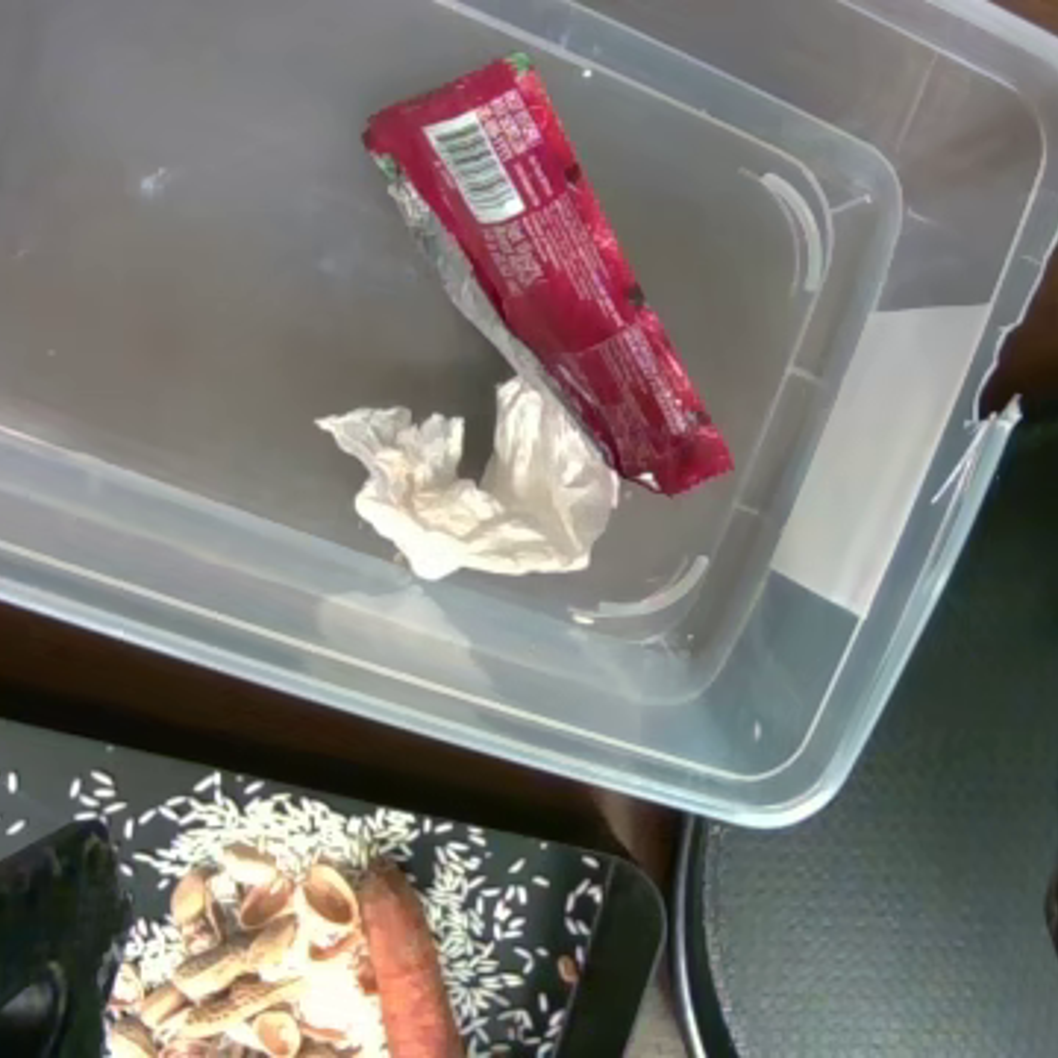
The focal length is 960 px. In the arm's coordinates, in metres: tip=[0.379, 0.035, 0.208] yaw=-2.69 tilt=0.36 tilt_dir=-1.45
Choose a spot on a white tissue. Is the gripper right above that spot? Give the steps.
White tissue: pixel (512, 527)
Where the gripper would land: (517, 574)
Gap right in the picture ≈ -0.001 m
Gap up in the picture ≈ 0.014 m
Picture right, in the arm's axes = (cos(yaw), sin(yaw)) = (cos(-2.69), sin(-2.69)) = (-0.900, -0.436)
Picture up, in the arm's axes = (-sin(yaw), cos(yaw)) = (0.436, -0.900)
Move = gap right × picture right + gap up × picture up = -0.001 × (-0.900, -0.436) + 0.014 × (0.436, -0.900) = (0.007, -0.012) m
Goal = tip + move = (0.379, 0.035) + (0.007, -0.012) = (0.386, 0.023) m
Length of the move = √(0.007² + (-0.012)²) = 0.014 m
Lined up (within 0.02 m)? 0.014 < 0.02, so yes
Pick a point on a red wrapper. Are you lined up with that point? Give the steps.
Red wrapper: pixel (471, 148)
Where the gripper would land: (517, 574)
Gap right in the picture ≈ -0.012 m
Gap up in the picture ≈ 0.122 m
Picture right, in the arm's axes = (cos(yaw), sin(yaw)) = (cos(-2.69), sin(-2.69)) = (-0.900, -0.436)
Picture up, in the arm's axes = (-sin(yaw), cos(yaw)) = (0.436, -0.900)
Move = gap right × picture right + gap up × picture up = -0.012 × (-0.900, -0.436) + 0.122 × (0.436, -0.900) = (0.064, -0.105) m
Goal = tip + move = (0.379, 0.035) + (0.064, -0.105) = (0.443, -0.070) m
Length of the move = √(0.064² + (-0.105)²) = 0.123 m
Lined up (within 0.02 m)? 0.123 ≥ 0.02, so no
